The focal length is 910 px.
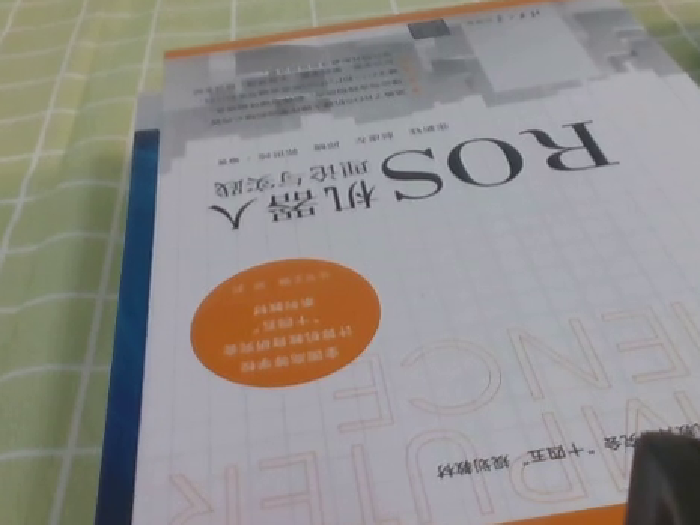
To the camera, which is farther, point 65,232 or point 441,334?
point 65,232

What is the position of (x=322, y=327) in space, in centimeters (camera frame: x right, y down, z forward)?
(-0.7, 1.7, 23.7)

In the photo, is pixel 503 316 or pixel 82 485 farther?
pixel 82 485

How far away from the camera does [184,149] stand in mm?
315

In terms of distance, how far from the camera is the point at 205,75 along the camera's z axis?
1.169 feet

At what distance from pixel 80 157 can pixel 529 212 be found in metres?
0.25

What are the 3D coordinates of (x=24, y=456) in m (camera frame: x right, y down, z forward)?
(-0.104, 0.062, 0.291)

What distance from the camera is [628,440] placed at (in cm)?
19.9

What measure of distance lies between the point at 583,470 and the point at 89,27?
46.3cm

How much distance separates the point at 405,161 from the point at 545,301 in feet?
0.26

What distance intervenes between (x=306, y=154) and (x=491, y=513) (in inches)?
6.05

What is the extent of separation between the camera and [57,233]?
1.273ft

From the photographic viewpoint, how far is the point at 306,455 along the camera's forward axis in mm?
203

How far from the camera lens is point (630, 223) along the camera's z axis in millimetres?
260

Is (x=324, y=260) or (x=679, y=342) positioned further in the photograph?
(x=324, y=260)

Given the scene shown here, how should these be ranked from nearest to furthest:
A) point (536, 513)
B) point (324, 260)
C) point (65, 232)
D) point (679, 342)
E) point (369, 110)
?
point (536, 513) → point (679, 342) → point (324, 260) → point (369, 110) → point (65, 232)

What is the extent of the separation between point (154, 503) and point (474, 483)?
69mm

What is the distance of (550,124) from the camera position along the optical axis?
1.006ft

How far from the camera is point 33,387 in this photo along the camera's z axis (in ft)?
1.03

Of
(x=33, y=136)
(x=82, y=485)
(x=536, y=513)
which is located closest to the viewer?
(x=536, y=513)

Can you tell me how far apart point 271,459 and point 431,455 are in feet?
0.12

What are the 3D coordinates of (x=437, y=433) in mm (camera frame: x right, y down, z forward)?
(20, 39, 205)

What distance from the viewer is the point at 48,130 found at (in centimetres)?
46.3
